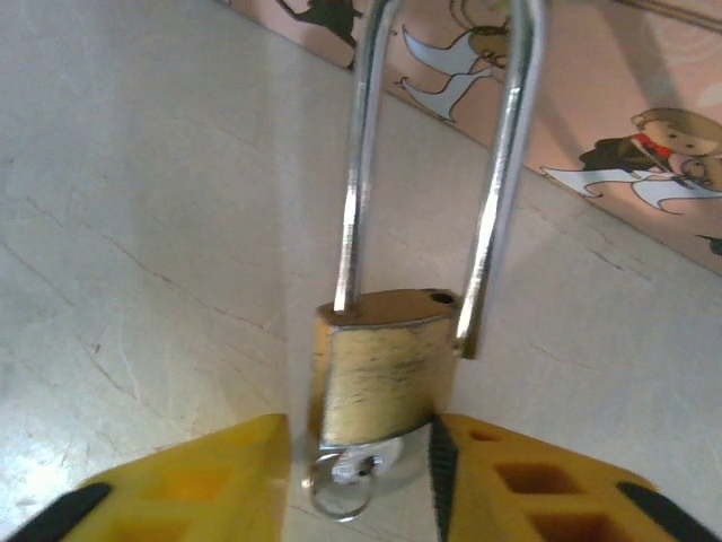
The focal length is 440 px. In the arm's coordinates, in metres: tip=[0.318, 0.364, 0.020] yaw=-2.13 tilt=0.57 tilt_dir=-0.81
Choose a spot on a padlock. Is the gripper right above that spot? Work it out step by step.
Padlock: at (381, 367)
Spot straight below the gripper: (362, 439)
Gap right in the picture ≈ 0.000 m
Gap up in the picture ≈ 0.017 m
Picture right, in the arm's axes = (cos(yaw), sin(yaw)) = (cos(-2.13), sin(-2.13)) = (-0.531, -0.848)
Picture up, in the arm's axes = (-sin(yaw), cos(yaw)) = (0.848, -0.531)
Move = gap right × picture right + gap up × picture up = 0.000 × (-0.531, -0.848) + 0.017 × (0.848, -0.531) = (0.014, -0.009) m
Target = tip + move = (0.318, 0.364) + (0.014, -0.009) = (0.332, 0.355) m
Length of the move = √(0.014² + (-0.009)²) = 0.017 m
Lined up (within 0.02 m)? 0.017 < 0.02, so yes
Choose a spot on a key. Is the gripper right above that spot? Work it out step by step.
Key: at (344, 480)
Spot straight below the gripper: (362, 439)
Gap right in the picture ≈ -0.004 m
Gap up in the picture ≈ -0.009 m
Picture right, in the arm's axes = (cos(yaw), sin(yaw)) = (cos(-2.13), sin(-2.13)) = (-0.531, -0.848)
Picture up, in the arm's axes = (-sin(yaw), cos(yaw)) = (0.848, -0.531)
Move = gap right × picture right + gap up × picture up = -0.004 × (-0.531, -0.848) + (-0.009) × (0.848, -0.531) = (-0.006, 0.008) m
Target = tip + move = (0.318, 0.364) + (-0.006, 0.008) = (0.312, 0.372) m
Length of the move = √((-0.006)² + 0.008²) = 0.010 m
Lined up (within 0.02 m)? 0.010 < 0.02, so yes
